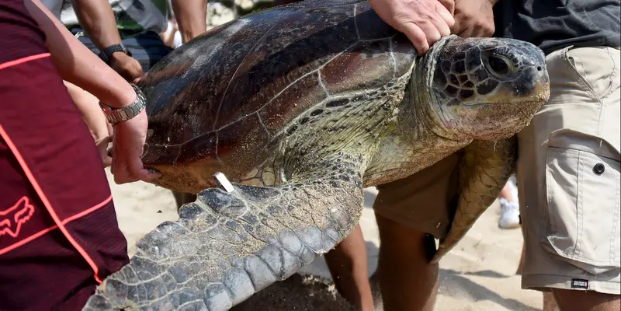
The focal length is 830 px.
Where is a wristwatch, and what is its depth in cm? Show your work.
Location: (126, 110)
Endpoints: (105, 118), (145, 98)
Apparent span = √((145 - 105)² + (118 - 98)²) = 45 px
Real span ≈ 6.5 cm
Distance = focal length · real span / apparent span = 830 · 6.5 / 45 = 119.9 cm
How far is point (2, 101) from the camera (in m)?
1.011
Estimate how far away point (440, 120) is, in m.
1.328
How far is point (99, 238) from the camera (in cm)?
108.1
